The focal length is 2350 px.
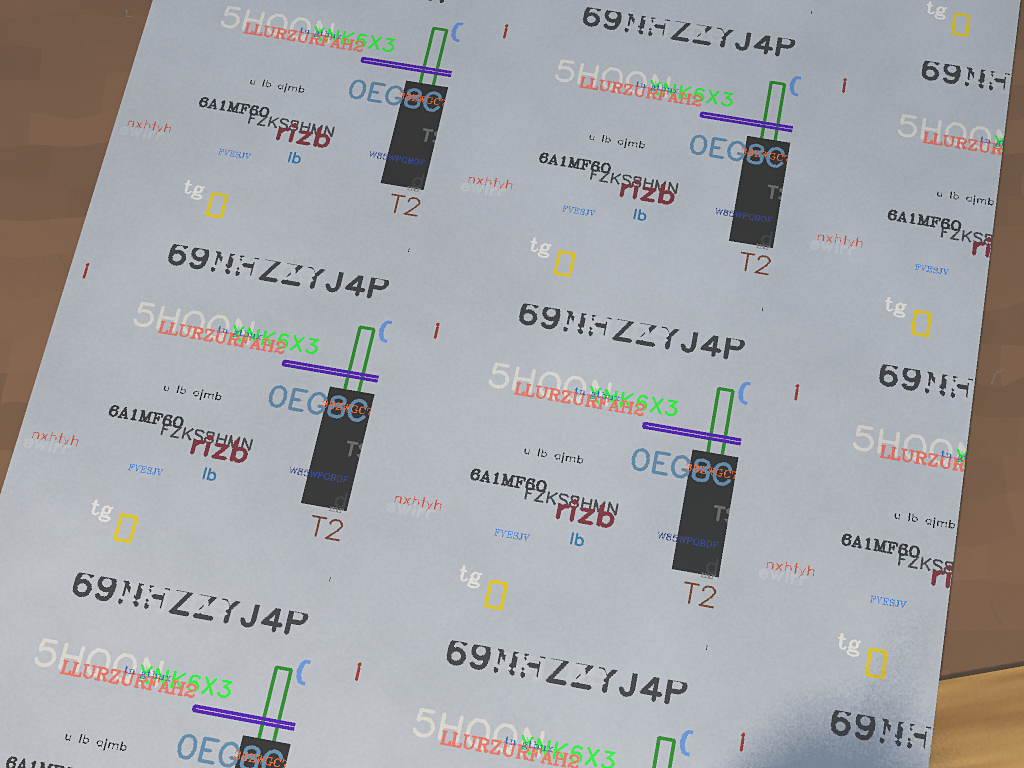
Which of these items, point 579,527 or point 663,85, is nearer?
point 579,527

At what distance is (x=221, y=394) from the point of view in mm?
534

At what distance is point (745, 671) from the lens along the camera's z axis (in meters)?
0.506

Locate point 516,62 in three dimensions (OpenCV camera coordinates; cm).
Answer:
(0.1, -7.8, 57.2)

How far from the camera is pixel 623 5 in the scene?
579 millimetres

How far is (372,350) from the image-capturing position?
0.539 metres

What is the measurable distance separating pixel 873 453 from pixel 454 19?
0.150m

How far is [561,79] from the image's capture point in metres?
0.570

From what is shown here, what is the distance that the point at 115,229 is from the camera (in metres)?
0.553

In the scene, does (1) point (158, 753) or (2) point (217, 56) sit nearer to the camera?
(1) point (158, 753)

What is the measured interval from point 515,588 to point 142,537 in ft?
0.273

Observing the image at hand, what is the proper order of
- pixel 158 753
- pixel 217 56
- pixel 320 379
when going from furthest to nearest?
pixel 217 56 > pixel 320 379 > pixel 158 753

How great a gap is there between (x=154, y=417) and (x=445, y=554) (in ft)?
0.243

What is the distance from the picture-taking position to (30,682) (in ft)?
1.658

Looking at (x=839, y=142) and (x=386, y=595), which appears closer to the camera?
(x=386, y=595)

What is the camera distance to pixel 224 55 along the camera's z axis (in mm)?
573

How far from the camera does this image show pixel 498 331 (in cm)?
54.1

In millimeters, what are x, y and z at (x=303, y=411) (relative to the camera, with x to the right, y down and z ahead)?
(-47, 6, 533)

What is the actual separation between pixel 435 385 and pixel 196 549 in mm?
66

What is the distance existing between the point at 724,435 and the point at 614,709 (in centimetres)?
6.9

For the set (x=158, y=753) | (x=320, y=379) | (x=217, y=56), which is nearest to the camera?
(x=158, y=753)

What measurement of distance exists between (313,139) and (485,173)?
4.2 cm

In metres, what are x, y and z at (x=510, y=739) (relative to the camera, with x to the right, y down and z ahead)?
(0.000, 0.075, 0.500)
